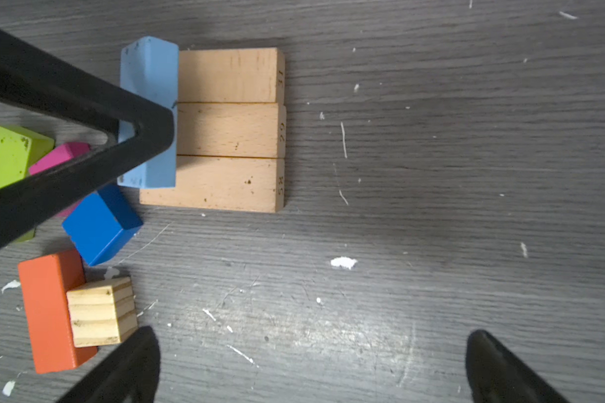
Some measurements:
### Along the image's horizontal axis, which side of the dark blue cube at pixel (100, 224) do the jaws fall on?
Right.

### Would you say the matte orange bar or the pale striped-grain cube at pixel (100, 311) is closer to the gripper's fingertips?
The pale striped-grain cube.

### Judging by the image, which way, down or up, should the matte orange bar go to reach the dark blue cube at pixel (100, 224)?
Up.

